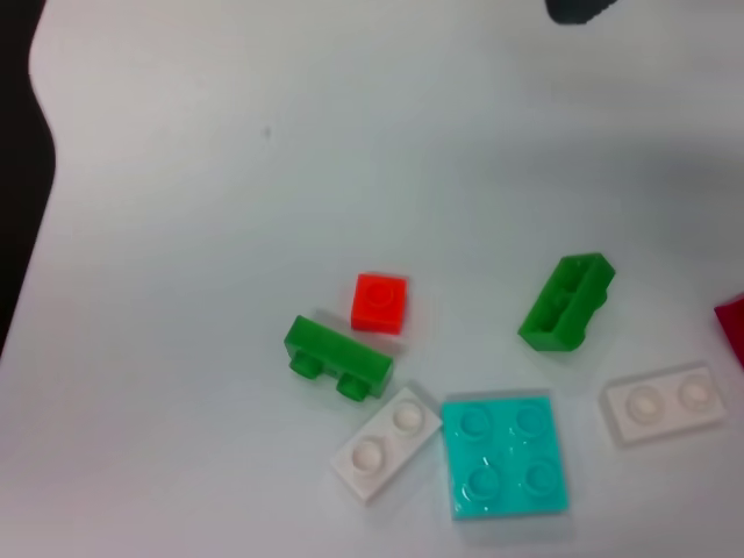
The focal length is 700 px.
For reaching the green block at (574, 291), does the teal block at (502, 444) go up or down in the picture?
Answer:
up
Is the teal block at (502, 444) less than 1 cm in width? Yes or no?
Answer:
No
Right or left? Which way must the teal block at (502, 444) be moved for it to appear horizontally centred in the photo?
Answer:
left
